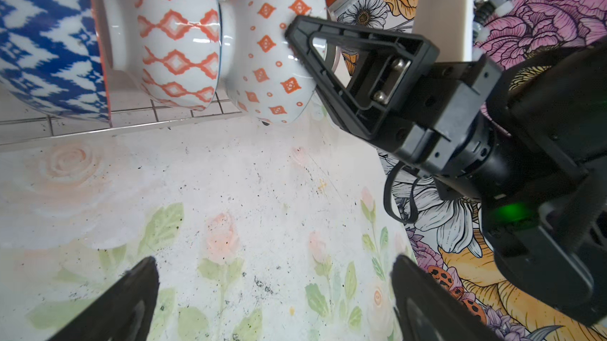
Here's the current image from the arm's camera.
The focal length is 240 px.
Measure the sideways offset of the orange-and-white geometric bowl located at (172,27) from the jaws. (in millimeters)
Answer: 59 mm to the left
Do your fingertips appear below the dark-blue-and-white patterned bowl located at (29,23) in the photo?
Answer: yes
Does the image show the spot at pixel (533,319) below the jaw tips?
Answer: yes
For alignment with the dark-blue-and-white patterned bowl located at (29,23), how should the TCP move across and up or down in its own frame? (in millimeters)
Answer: 100 mm to the left, then 82 mm up
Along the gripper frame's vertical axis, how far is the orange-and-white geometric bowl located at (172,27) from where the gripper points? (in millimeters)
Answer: 78 mm up
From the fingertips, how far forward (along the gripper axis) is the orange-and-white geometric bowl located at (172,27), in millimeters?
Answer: 93 mm
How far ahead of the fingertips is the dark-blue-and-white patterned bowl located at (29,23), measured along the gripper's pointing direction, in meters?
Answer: 0.046 m
